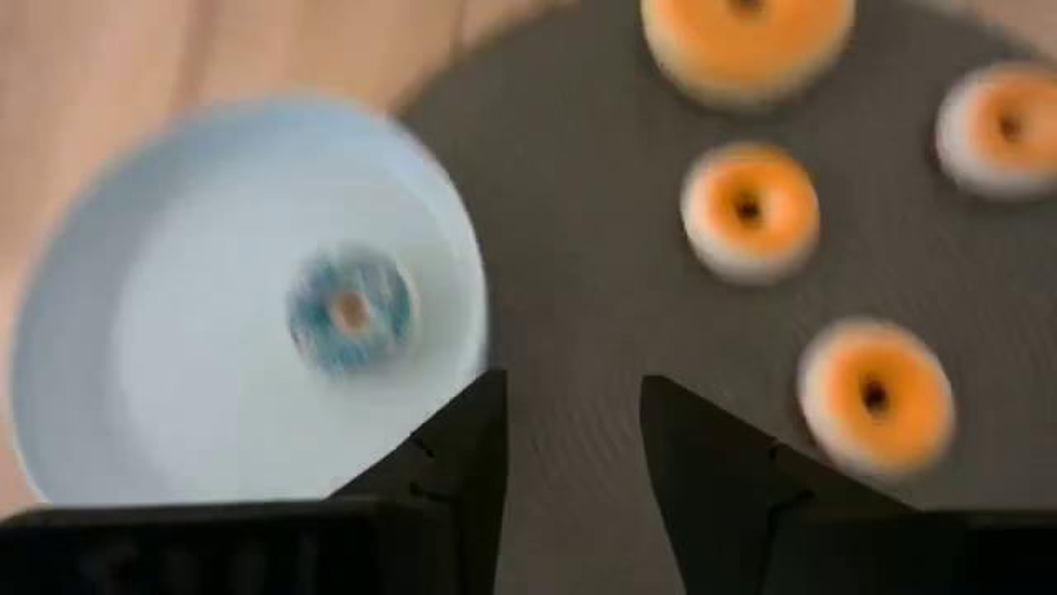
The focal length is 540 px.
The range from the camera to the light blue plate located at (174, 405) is 20.7 centimetres.
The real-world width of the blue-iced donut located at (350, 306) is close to 4.6 centimetres.
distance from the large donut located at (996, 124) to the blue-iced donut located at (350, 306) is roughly 25.5 centimetres
